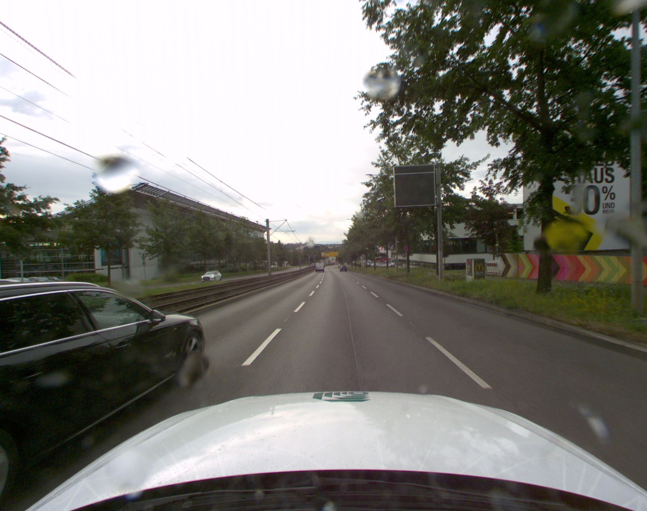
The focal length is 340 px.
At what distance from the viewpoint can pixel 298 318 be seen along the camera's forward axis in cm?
960

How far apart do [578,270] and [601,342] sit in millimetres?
12942

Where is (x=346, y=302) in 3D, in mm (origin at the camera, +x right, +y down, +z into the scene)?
(925, 1867, 13608)

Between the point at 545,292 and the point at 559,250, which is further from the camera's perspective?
the point at 559,250

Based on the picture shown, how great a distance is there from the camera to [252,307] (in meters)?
12.3

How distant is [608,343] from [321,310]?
751cm

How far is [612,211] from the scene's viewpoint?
19.4m

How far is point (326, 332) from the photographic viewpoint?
25.0ft

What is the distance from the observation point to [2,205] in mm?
24404

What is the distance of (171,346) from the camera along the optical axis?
4131mm

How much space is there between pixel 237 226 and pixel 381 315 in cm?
7428

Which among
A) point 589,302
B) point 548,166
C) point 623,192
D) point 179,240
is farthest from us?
point 179,240

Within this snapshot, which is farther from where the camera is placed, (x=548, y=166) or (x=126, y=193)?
(x=126, y=193)

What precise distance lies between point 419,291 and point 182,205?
74.5m

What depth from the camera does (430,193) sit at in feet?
66.0

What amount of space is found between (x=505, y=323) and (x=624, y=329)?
2.36 m

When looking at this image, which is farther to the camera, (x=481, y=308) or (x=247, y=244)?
(x=247, y=244)

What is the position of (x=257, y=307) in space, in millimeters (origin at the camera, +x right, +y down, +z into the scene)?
(-2357, 1859, 12384)

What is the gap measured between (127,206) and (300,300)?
108 feet

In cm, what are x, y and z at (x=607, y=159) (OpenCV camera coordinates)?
(747, -248, 875)

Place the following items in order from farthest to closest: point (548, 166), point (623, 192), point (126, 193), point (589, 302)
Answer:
point (126, 193) > point (623, 192) > point (548, 166) > point (589, 302)

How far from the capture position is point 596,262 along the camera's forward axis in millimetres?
15432

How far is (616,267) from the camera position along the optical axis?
14309mm
